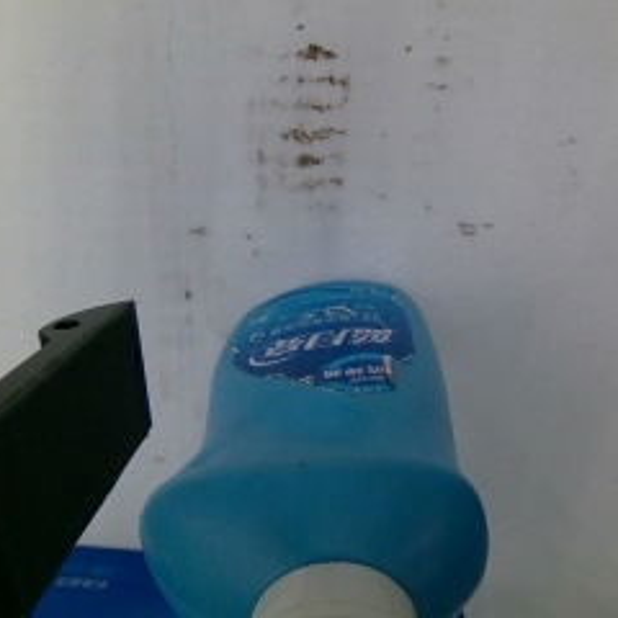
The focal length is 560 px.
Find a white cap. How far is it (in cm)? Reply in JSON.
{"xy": [330, 588], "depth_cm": 10.1}
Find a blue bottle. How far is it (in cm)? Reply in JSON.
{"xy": [318, 521], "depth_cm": 11.3}
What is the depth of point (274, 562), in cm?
11.0
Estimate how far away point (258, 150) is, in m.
0.251
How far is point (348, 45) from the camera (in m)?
0.239
